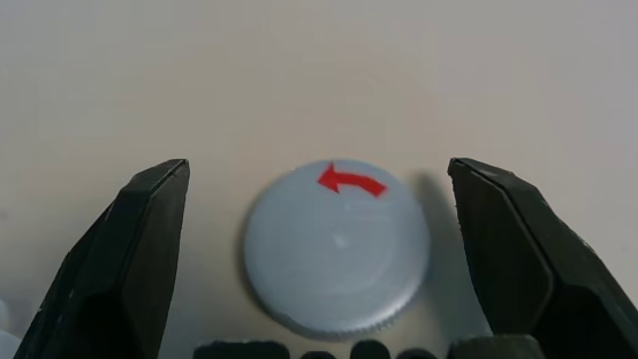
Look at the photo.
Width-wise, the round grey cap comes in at 5.2 centimetres.
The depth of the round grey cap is 12.5 centimetres.
